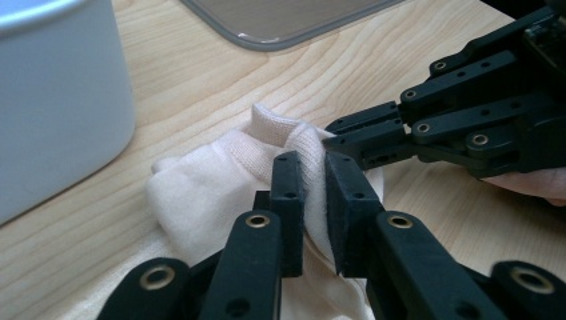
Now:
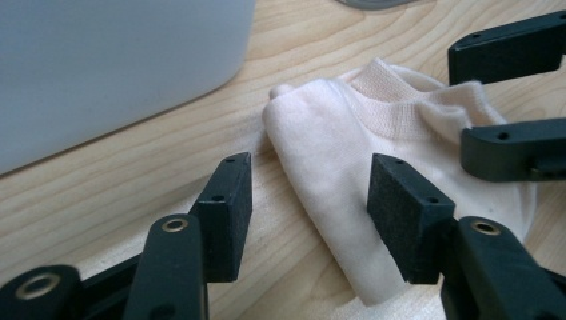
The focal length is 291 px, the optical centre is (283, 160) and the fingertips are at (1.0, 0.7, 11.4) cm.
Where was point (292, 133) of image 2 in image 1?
[174, 208]
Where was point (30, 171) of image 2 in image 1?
out of view
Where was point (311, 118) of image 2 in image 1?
[193, 189]
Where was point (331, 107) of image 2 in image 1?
[213, 174]
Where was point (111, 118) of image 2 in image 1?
out of view
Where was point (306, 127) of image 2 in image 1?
[188, 199]
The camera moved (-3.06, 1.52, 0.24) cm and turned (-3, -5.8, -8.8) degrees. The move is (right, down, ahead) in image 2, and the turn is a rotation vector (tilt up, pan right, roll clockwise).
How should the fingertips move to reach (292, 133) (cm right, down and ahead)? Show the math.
Same point in image 1: (174, 208)
Lens distortion: small
Corrected for the turn = (174, 208) rotated by (3, 5.8, 8.8) degrees = (202, 177)
Shift in x = 202 − 292 = -90 px
Pixels from centre = 202 − 283 = -81 px
Depth = (focal length × move right − pixels from centre × move ahead) / shift = (291 × (-3.06) − (-81) × 0.24) / (-90) = (-890.46 − (-19.44)) / (-90) = -871.02 / (-90) = 9.7 cm
Right of the camera = (x − centre x) × depth / focal length = (292 − 283) × 9.7 / 291 = 0.3 cm
Down from the camera = (y − centre y) × depth / focal length = (133 − 160) × 9.7 / 291 = -0.9 cm
Offset = (right, down, depth) − fingertips = (0.3, -0.9, 9.7) − (1.0, 0.7, 11.4) = (-0.7, -1.6, -1.7) cm
Between the fingers? no
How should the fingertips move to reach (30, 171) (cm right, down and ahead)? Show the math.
Same point in image 1: out of view, so can't triangulate
Depth ≈ 10.5 cm
Right of the camera ≈ -9.3 cm
Down from the camera ≈ 0.4 cm
Offset = (right, down, depth) − fingertips = (-9.3, 0.4, 10.5) − (1.0, 0.7, 11.4) = (-10.3, -0.3, -0.9) cm
Between the fingers? no
